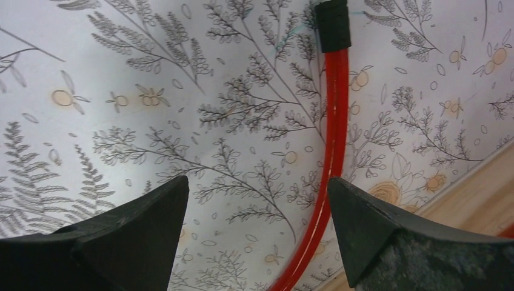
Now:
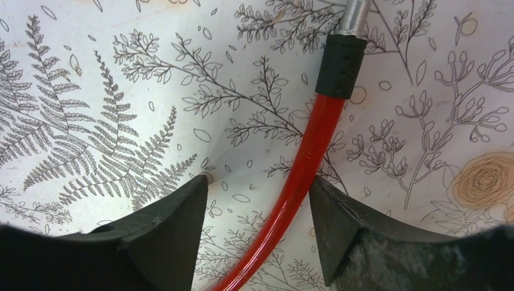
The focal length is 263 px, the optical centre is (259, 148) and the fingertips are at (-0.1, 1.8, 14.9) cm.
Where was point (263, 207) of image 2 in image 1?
[227, 247]
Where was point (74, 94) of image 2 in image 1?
[52, 181]
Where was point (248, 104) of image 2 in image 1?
[211, 172]
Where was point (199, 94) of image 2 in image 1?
[170, 169]
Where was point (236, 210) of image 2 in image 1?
[205, 253]
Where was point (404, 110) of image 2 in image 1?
[323, 163]
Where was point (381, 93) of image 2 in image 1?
[306, 154]
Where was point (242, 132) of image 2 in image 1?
[207, 193]
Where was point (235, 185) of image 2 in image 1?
[203, 233]
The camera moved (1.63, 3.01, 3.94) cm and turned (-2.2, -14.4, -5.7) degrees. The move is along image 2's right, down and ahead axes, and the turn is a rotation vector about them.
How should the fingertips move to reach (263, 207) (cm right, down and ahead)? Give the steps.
Same point in image 1: (227, 247)
Lens distortion: small
Corrected for the turn = (227, 247) rotated by (2.2, 14.4, 5.7) degrees = (284, 235)
Disparity in y = 235 - 207 = 28 px
Pixels from centre = 235 - 148 = 87 px
Depth = (focal length * move down - pixels from centre * move ahead) / disparity = (263 * 3.01 - 87 * 3.94) / 28 = (791.63 - 342.78) / 28 = 448.85 / 28 = 16.0 cm
Right of the camera = (x - centre x) * depth / focal length = (263 - 259) * 16.0 / 263 = 0.2 cm
Down from the camera = (y - centre y) * depth / focal length = (207 - 148) * 16.0 / 263 = 3.6 cm
Offset = (right, down, depth) - fingertips = (0.2, 3.6, 16.0) - (-0.1, 1.8, 14.9) = (0.3, 1.8, 1.1) cm
If I closed now, would that point be between the fingertips? no
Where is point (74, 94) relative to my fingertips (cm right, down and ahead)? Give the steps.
Same point in image 1: (52, 181)
Lens distortion: small
Corrected for the turn = (52, 181) rotated by (2.2, 14.4, 5.7) degrees = (142, 152)
Disparity in x = 142 - 74 = 68 px
Pixels from centre = 142 - 259 = -117 px
Depth = (focal length * move right - pixels from centre * move ahead) / disparity = (263 * 1.63 - (-117) * 3.94) / 68 = (428.69 - (-460.98)) / 68 = 889.67 / 68 = 13.1 cm
Right of the camera ≈ -9.4 cm
Down from the camera ≈ -2.7 cm
Offset = (right, down, depth) - fingertips = (-9.4, -2.7, 13.1) - (-0.1, 1.8, 14.9) = (-9.3, -4.5, -1.8) cm
If I closed now, would that point be between the fingertips? no
